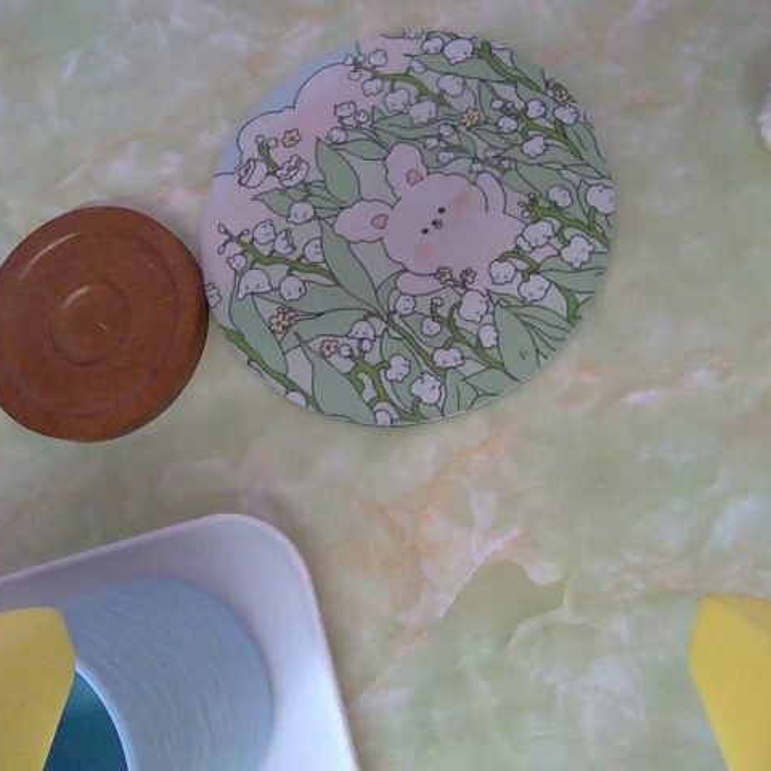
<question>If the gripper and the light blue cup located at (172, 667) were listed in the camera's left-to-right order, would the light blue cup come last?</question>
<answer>no</answer>
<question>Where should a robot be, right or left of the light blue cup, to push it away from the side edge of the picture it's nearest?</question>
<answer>left</answer>
